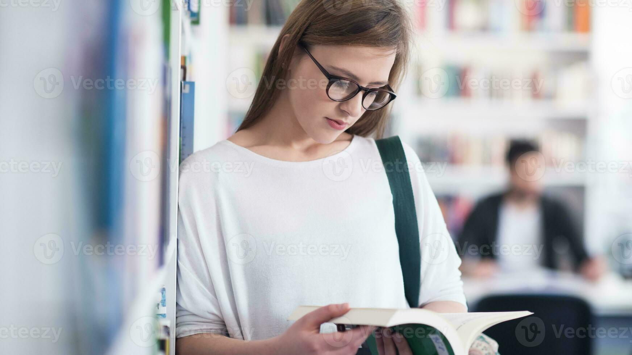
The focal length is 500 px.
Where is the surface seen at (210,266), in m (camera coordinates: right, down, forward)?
(-0.20, 0.17, 0.95)

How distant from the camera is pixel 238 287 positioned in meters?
0.96

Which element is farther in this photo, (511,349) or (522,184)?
(522,184)

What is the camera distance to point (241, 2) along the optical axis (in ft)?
10.6

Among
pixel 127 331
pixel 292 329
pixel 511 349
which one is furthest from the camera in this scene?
pixel 511 349

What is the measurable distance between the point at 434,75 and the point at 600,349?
2122 mm

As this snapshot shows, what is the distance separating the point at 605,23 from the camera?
3506 mm

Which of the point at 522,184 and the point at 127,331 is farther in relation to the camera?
the point at 522,184

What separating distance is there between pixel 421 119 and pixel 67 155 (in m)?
3.26

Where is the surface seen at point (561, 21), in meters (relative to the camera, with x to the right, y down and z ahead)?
(1.63, -1.04, 3.36)

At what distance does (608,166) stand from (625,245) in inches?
21.9

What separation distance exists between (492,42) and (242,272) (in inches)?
116

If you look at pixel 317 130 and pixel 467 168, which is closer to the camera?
pixel 317 130

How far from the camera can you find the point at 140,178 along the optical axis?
64cm

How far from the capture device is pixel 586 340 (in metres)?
1.88

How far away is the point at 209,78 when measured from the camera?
234 centimetres

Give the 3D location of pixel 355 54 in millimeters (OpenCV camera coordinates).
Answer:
(74, -232, 950)

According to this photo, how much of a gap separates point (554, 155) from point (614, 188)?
0.59 meters

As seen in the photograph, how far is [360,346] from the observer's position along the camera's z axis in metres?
0.95

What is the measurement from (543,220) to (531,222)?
0.07 m

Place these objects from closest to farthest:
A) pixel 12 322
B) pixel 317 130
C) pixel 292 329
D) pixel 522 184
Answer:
pixel 12 322 → pixel 292 329 → pixel 317 130 → pixel 522 184

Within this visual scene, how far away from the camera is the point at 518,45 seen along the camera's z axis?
11.1 feet

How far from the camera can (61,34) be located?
17.4 inches
